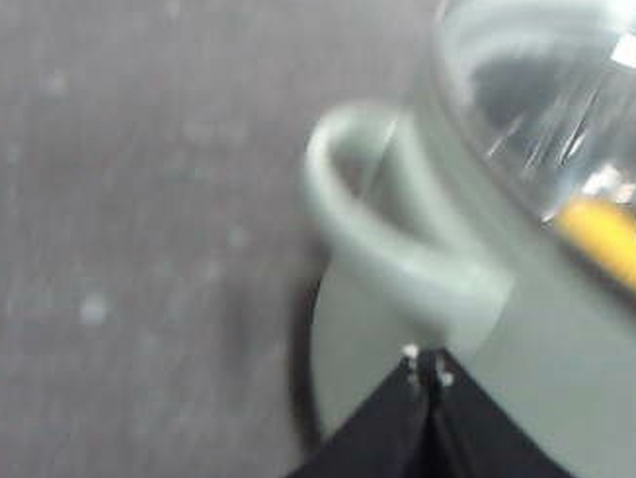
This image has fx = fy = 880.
[request] depth from camera for point [221, 80]
I need it in cm.
[reply] 49.9
[request] Estimate the distance from the camera to point [194, 14]. I need it in cm.
[reply] 55.6
[request] How far from the camera would you say point [219, 317] is in cm?
[reply] 35.2
